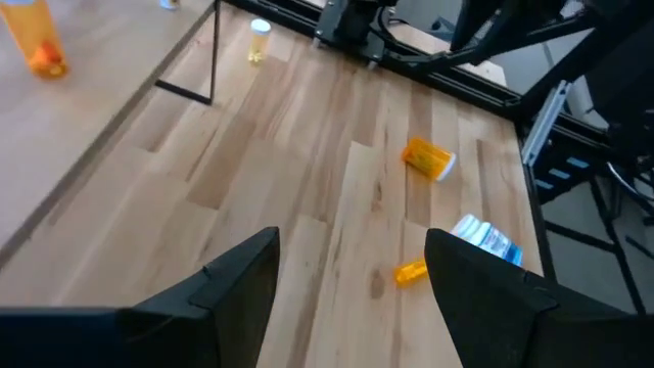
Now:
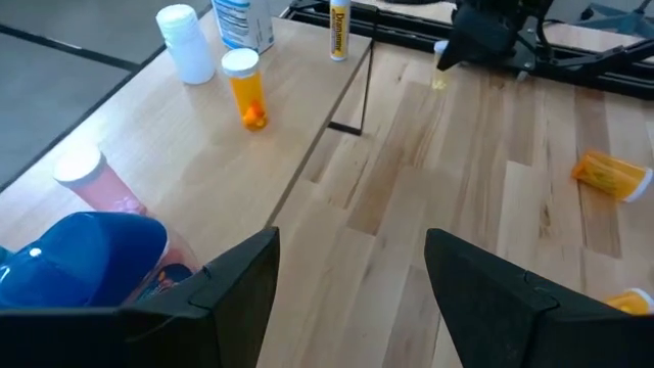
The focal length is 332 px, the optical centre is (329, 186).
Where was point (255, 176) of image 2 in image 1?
[43, 135]
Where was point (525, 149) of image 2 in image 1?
[368, 132]
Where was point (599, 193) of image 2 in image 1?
[420, 173]
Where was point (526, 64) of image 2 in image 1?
[375, 56]
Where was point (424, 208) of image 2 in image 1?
[271, 182]
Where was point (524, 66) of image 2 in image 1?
[373, 57]
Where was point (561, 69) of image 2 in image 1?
[403, 63]
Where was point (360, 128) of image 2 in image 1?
[209, 97]
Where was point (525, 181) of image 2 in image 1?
[365, 160]
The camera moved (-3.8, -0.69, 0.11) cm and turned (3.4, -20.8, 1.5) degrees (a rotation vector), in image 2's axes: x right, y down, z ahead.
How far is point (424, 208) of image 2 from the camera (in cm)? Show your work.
Same point in image 1: (271, 182)
Lens distortion: small
With the camera's turn undone = (271, 182) rotated by (-3.4, 20.8, -1.5) degrees = (393, 202)
Shift in x = 393 - 424 = -31 px
Pixels from centre = 393 - 329 = 64 px
Depth = (focal length · move right - pixels from centre · move ahead) / shift = (332 · (-3.8) - 64 · 0.11) / (-31) = (-1261.6 - 7.04) / (-31) = -1268.64 / (-31) = 40.9 cm
